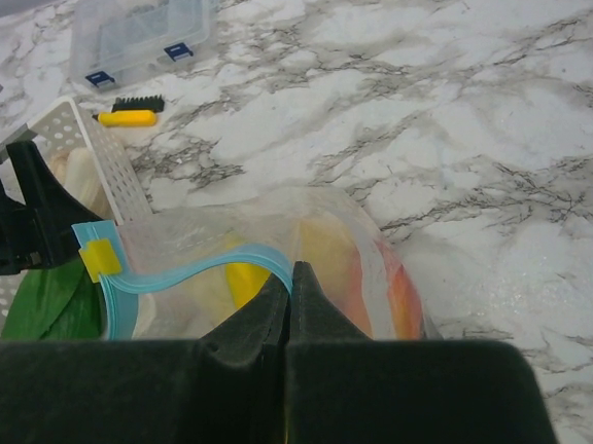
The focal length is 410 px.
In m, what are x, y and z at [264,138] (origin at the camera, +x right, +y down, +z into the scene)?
(-0.036, -0.095, 0.458)

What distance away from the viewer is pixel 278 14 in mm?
500

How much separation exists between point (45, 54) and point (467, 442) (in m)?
0.772

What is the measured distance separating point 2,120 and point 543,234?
73.3 cm

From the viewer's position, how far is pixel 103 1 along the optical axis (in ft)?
1.914

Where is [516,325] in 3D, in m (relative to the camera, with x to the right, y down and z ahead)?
(0.183, 0.086, 0.328)

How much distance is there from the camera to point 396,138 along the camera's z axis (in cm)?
40.6

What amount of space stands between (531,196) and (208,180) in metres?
0.332

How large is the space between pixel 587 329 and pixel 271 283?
0.313 meters

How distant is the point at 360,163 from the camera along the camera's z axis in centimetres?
41.1

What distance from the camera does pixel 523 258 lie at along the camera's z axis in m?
0.339

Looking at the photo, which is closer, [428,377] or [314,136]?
[428,377]

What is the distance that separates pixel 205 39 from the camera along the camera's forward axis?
48.5cm

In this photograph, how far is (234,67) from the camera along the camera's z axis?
0.500m

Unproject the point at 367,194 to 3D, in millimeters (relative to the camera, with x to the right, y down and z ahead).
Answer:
(70, -27, 400)

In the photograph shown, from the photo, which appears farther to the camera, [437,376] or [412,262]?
[412,262]

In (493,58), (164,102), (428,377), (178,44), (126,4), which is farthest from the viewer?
(126,4)

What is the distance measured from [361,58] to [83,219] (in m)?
0.327

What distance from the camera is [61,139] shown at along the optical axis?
488mm

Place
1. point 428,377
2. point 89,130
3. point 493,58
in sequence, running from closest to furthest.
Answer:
point 428,377 → point 493,58 → point 89,130

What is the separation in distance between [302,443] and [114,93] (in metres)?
0.611

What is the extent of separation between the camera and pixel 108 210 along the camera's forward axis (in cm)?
48.0

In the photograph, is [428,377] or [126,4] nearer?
[428,377]
